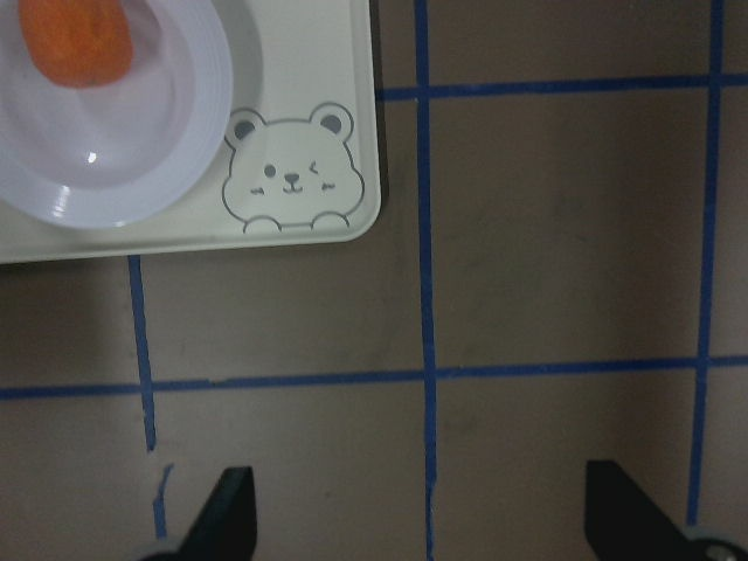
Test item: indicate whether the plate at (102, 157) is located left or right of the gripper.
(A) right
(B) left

(B)

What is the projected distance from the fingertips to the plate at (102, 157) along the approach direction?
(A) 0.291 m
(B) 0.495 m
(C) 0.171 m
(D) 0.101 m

(A)

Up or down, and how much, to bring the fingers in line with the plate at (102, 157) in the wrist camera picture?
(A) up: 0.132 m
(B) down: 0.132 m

(A)

